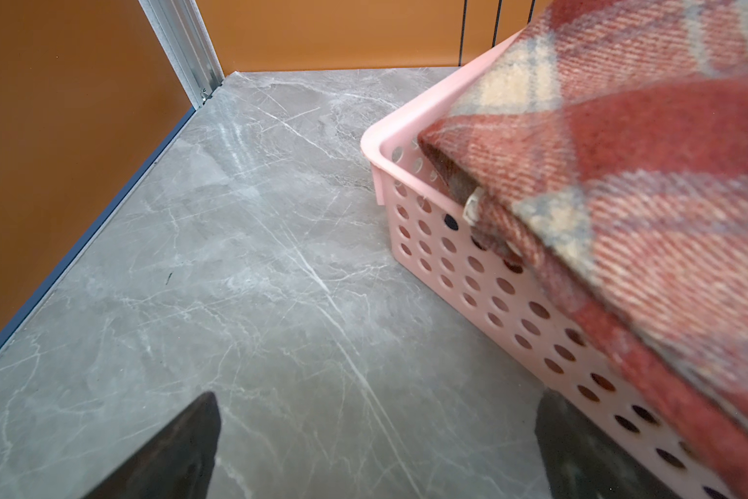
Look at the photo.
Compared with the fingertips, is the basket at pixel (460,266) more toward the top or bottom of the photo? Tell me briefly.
The basket at pixel (460,266) is nearer the top of the photo than the fingertips.
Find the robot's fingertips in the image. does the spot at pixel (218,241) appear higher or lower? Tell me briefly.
In the image, the spot at pixel (218,241) appears higher than the robot's fingertips.
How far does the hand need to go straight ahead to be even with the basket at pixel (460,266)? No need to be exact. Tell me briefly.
7 cm.
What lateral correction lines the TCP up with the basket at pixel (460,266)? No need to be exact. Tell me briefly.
Approximately 4 cm to the right.
